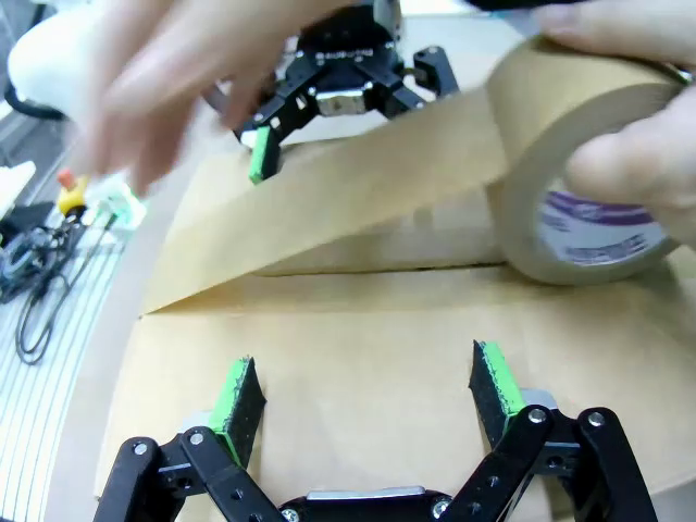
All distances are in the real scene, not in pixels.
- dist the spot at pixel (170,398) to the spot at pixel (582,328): 18.1 cm
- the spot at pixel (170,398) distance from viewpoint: 15.6 cm
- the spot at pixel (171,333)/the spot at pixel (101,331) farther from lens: The spot at pixel (101,331)
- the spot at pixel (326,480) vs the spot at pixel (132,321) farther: The spot at pixel (132,321)
